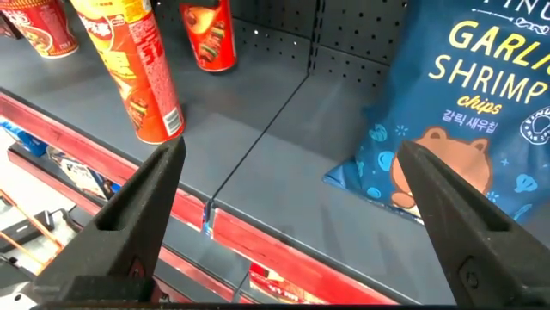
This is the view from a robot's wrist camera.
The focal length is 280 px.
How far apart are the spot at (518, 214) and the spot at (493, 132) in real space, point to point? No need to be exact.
90 millimeters
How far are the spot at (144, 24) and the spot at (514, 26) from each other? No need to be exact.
305 millimeters
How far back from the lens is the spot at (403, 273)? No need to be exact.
284 millimeters
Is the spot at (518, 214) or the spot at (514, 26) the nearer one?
the spot at (514, 26)
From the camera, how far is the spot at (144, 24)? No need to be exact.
268 millimeters
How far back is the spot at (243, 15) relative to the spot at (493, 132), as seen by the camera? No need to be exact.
225 millimeters
